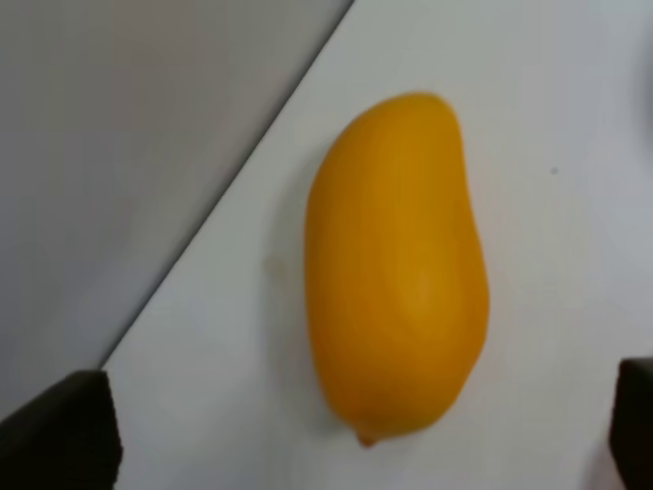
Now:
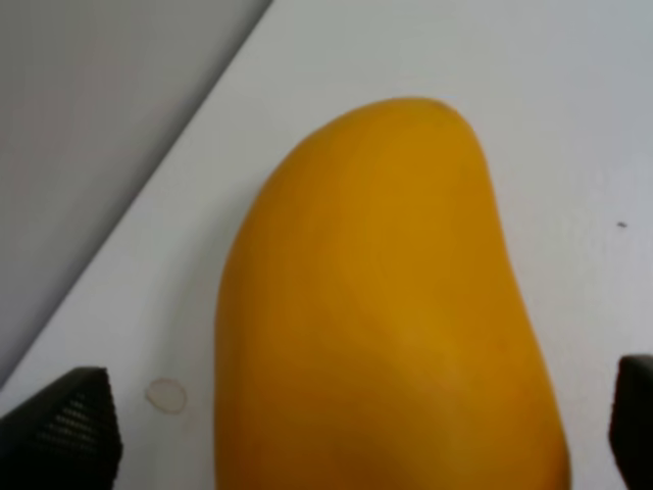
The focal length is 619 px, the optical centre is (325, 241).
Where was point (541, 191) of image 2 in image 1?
[488, 163]
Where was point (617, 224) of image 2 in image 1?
[532, 184]
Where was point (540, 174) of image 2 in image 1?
[488, 152]
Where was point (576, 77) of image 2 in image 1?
[515, 91]
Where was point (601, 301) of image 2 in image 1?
[517, 230]
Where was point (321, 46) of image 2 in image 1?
[358, 69]
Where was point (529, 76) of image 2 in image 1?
[485, 90]
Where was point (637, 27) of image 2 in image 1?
[557, 58]
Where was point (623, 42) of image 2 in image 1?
[547, 69]
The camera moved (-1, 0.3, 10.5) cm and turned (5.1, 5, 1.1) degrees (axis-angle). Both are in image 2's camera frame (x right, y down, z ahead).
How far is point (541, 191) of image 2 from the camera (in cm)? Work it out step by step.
Same point in image 1: (488, 163)
Lens distortion: small
Without the rotation = (488, 163) rotated by (-5.1, -5, -1.1) degrees = (429, 217)
Shift in x = 429 − 541 = -112 px
Pixels from centre = 429 − 325 = 104 px
Depth = (focal length × move right − pixels from centre × move ahead) / shift = (619 × (-1) − 104 × 10.5) / (-112) = (-619 − 1092) / (-112) = -1711 / (-112) = 15.3 cm
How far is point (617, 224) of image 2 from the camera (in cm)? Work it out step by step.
Same point in image 1: (532, 184)
Lens distortion: small
Without the rotation = (532, 184) rotated by (-5.1, -5, -1.1) degrees = (472, 237)
Shift in x = 472 − 617 = -145 px
Pixels from centre = 472 − 325 = 147 px
Depth = (focal length × move right − pixels from centre × move ahead) / shift = (619 × (-1) − 147 × 10.5) / (-145) = (-619 − 1543.5) / (-145) = -2162.5 / (-145) = 14.9 cm
